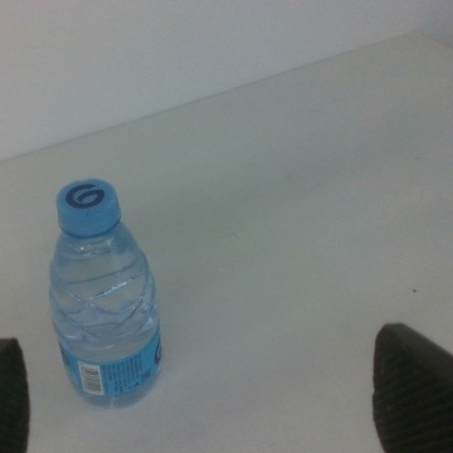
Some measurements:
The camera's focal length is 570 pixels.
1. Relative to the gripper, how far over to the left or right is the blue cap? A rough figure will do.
Left by 0.05m.
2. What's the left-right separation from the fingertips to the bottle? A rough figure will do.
Left by 0.05m.
